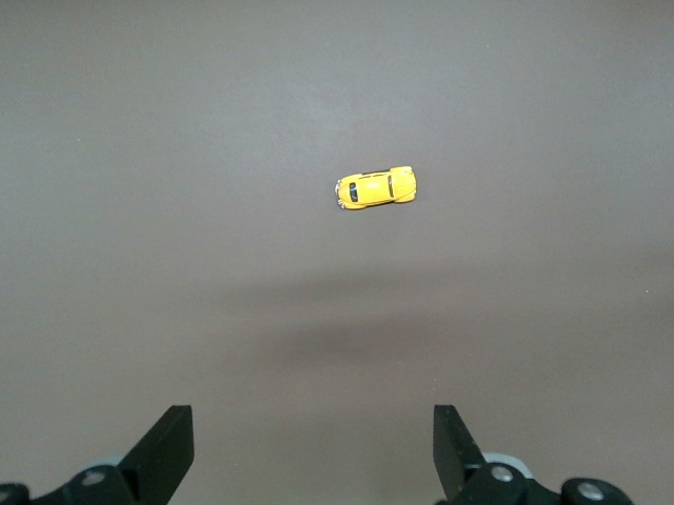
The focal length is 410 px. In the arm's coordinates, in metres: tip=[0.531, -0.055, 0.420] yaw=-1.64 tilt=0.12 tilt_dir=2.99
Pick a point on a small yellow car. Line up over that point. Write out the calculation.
Small yellow car: pixel (373, 188)
Spot straight below the gripper: (335, 239)
Gap right in the image: about 0.052 m
Gap up in the image: about 0.072 m
Image right, in the arm's axes = (cos(yaw), sin(yaw)) = (cos(-1.64), sin(-1.64)) = (-0.069, -0.998)
Image up, in the arm's axes = (-sin(yaw), cos(yaw)) = (0.998, -0.069)
Move = gap right * image right + gap up * image up = 0.052 * (-0.069, -0.998) + 0.072 * (0.998, -0.069) = (0.068, -0.057) m
Goal = tip + move = (0.531, -0.055) + (0.068, -0.057) = (0.599, -0.112) m
Length of the move = sqrt(0.068^2 + (-0.057)^2) = 0.089 m
Lined up already (within 0.02 m)? 0.089 >= 0.02, so no
